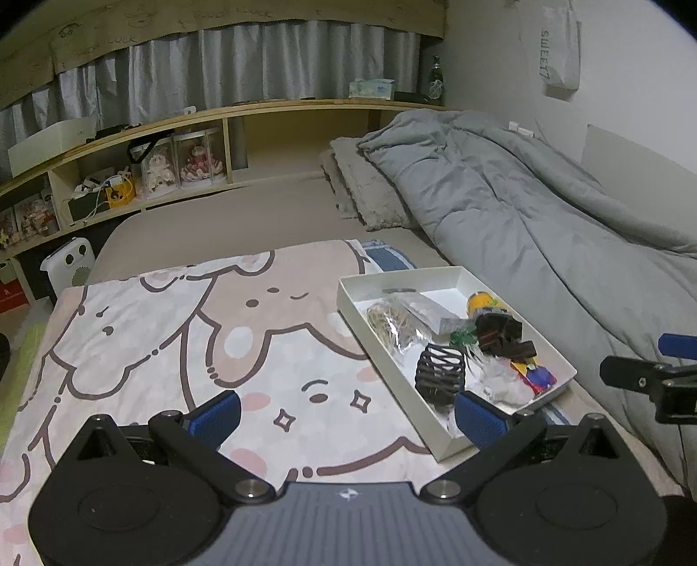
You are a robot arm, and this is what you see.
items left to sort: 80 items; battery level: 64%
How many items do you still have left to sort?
80 items
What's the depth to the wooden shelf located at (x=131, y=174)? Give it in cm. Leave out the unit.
94.3
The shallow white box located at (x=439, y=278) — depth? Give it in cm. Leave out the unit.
60.7
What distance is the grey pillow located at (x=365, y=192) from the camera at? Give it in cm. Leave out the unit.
86.1
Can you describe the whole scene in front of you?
You are looking at a bed with a cartoon-print blanket spread over it, a shallow white box of assorted small items, and a rumpled grey duvet to the right. Behind the bed is a curved wooden shelf holding clear cases with dolls or plush figures, with silvery-grey curtains behind it. Black gripper parts with blue pads show along the bottom of the view.
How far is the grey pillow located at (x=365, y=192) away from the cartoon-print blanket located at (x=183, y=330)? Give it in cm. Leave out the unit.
61.5
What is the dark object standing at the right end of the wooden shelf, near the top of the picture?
A dark bottle
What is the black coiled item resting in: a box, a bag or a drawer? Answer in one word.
Box
